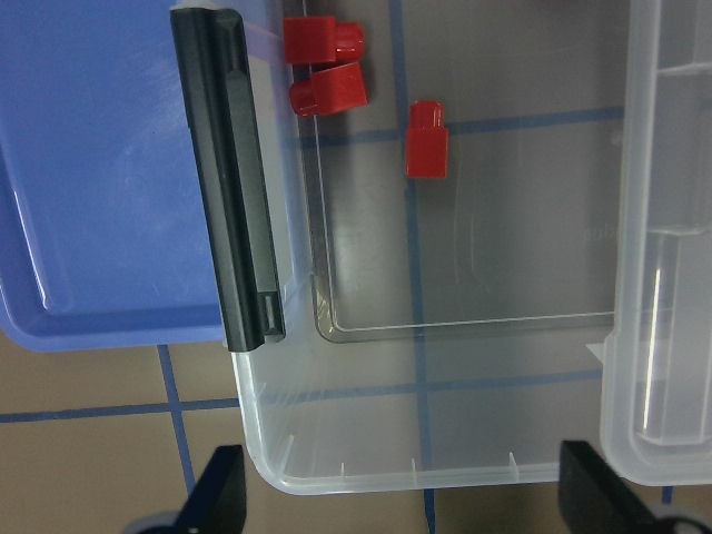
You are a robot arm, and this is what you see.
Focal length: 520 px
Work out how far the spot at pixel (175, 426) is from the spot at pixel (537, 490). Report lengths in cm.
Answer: 36 cm.
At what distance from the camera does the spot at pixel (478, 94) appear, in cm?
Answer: 41 cm.
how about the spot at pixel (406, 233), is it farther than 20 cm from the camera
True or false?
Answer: True.
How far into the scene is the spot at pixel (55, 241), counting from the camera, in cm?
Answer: 44 cm.
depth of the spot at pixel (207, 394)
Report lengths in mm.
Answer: 483 mm.
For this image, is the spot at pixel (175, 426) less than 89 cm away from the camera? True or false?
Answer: True.
